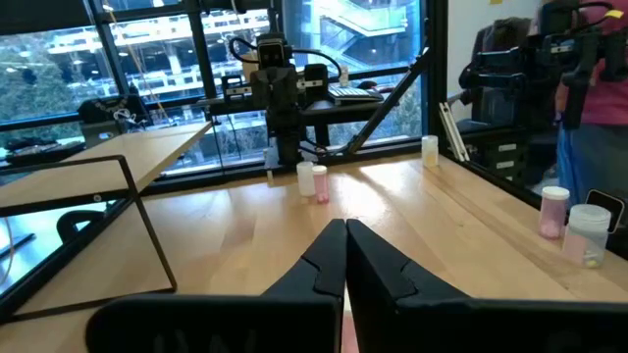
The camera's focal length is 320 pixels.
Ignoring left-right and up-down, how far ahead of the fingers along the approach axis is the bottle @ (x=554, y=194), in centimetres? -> 25.1cm
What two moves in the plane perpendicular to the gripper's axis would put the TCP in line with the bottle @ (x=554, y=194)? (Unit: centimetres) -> Right 27.4cm, then down 9.0cm
